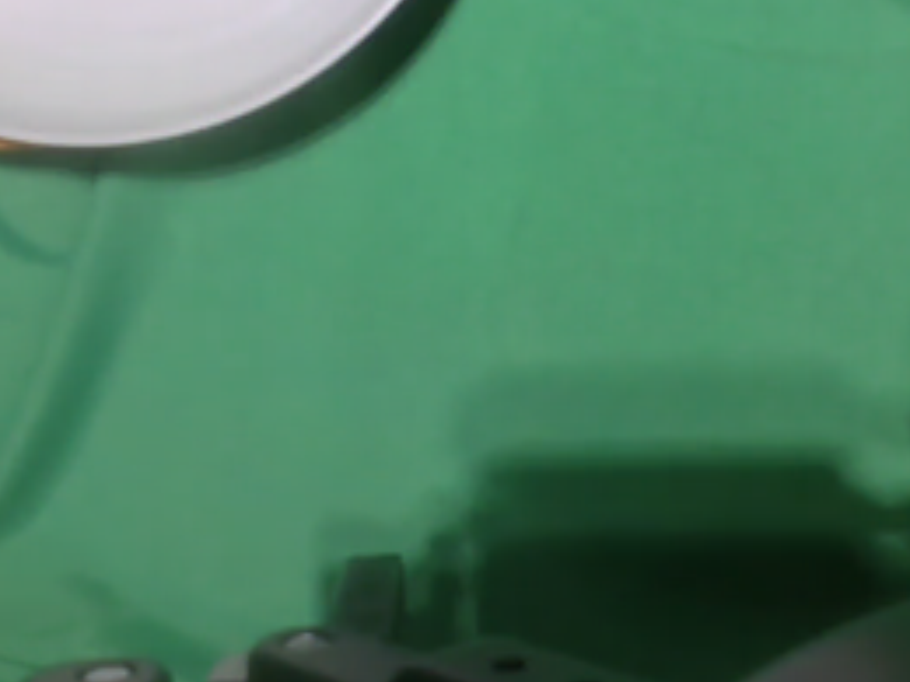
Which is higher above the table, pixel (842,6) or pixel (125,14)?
It's pixel (125,14).
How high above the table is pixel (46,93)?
It's 3.4 cm up.
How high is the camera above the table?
It's 41.9 cm up.
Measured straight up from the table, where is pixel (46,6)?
Its height is 2.0 cm.
